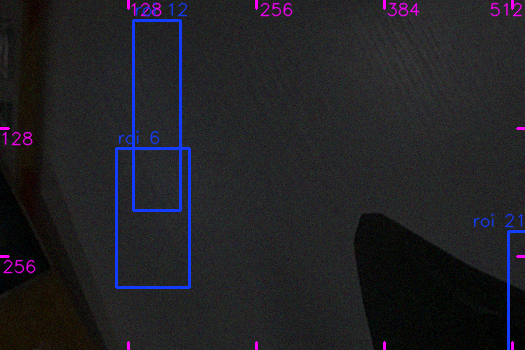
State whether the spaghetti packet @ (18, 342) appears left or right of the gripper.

left

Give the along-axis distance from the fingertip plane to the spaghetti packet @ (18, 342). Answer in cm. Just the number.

4.6

